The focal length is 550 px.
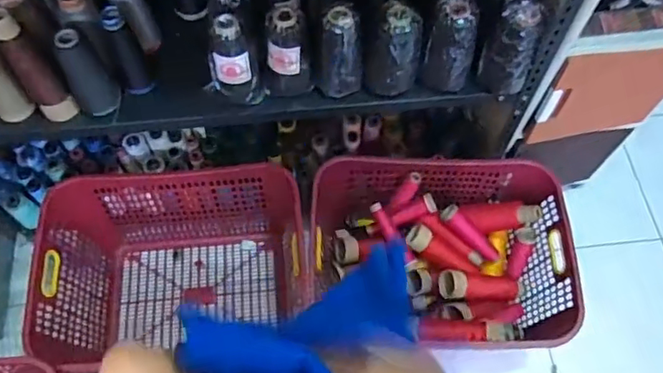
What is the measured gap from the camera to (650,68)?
3.860 ft

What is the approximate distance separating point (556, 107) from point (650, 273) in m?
0.645

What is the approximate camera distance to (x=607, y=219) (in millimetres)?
1482

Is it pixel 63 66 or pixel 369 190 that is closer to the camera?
pixel 63 66

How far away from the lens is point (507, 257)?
131.6cm

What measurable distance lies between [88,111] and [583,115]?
112.3 cm

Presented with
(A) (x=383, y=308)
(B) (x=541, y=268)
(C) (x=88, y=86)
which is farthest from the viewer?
(B) (x=541, y=268)

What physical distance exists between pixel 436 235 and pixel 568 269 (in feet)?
0.998

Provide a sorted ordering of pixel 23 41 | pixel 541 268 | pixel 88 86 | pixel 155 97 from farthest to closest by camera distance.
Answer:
pixel 541 268, pixel 155 97, pixel 88 86, pixel 23 41

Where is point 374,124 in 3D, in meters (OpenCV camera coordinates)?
(0.103, -0.151, 1.330)

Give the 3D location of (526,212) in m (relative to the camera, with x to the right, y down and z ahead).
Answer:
(0.446, 0.059, 1.250)

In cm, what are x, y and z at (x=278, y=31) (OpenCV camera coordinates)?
(-8.7, -25.3, 89.0)

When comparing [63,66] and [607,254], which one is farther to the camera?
[607,254]

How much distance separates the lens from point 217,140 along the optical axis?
1339 mm

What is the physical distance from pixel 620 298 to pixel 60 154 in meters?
1.461

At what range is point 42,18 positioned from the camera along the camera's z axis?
88.8 cm

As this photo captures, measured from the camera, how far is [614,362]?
56.70 inches

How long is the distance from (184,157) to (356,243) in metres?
0.454

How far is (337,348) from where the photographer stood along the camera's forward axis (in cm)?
20.9

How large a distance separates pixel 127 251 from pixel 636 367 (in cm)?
134.2

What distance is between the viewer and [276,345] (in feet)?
0.581

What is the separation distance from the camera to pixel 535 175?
1246 mm

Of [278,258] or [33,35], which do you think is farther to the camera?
[278,258]
